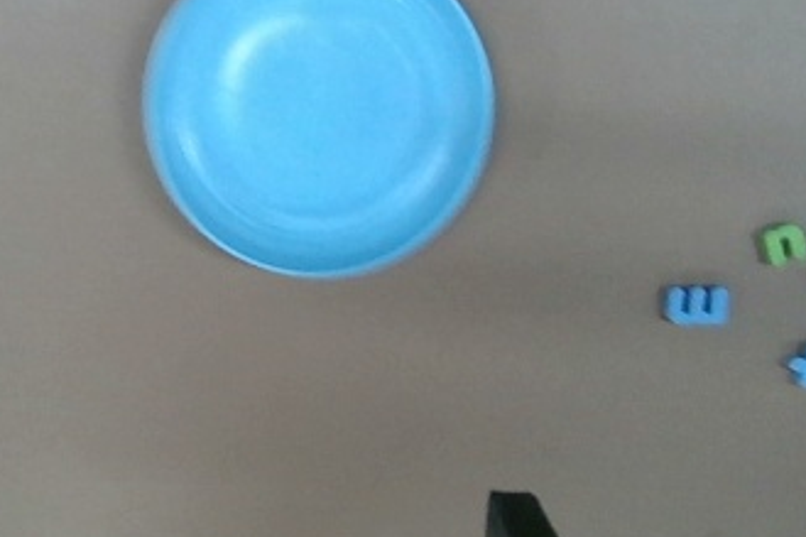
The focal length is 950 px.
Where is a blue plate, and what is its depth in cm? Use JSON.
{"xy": [319, 104], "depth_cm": 57.1}
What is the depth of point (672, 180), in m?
0.589
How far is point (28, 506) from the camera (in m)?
0.625
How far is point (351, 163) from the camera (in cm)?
57.8
